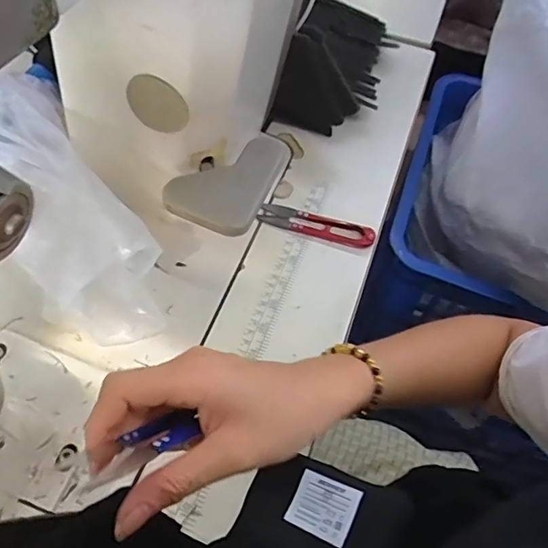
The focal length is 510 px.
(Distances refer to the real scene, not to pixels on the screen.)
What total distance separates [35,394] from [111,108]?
217mm

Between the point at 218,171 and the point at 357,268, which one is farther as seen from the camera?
the point at 357,268

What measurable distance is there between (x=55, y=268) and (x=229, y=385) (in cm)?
21.3

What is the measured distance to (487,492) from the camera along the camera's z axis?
525mm

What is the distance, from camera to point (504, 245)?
54.6cm

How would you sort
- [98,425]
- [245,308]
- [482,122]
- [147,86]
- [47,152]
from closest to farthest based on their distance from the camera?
[98,425], [147,86], [47,152], [245,308], [482,122]

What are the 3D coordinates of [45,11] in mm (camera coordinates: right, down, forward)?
(-61, -70, 137)

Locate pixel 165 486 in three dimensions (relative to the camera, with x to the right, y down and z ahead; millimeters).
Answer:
(-49, 95, 230)

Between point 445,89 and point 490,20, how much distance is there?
0.302m

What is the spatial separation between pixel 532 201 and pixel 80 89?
0.419 meters

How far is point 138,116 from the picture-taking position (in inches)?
14.90

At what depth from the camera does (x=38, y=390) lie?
37.2cm

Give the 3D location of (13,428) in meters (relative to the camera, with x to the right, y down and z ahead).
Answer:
(-0.168, 0.100, 0.329)

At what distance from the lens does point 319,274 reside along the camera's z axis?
0.463 m

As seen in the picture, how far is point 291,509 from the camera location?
0.881ft

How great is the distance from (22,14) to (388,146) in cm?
49.9

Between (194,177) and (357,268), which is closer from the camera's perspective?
(194,177)

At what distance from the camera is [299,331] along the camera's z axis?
433 millimetres

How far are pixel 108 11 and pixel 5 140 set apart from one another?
145 mm

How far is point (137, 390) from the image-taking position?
234 mm

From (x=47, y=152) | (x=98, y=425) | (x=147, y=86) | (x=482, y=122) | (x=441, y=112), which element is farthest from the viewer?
(x=441, y=112)

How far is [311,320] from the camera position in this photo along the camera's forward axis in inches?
17.29

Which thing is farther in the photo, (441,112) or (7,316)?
(441,112)
